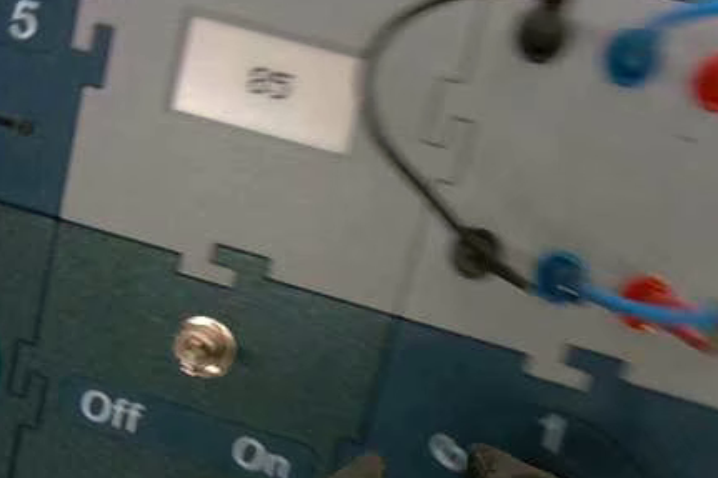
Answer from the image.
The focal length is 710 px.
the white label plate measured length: 4.9 centimetres.
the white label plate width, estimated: 2.4 centimetres.
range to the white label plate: 18.7 centimetres.
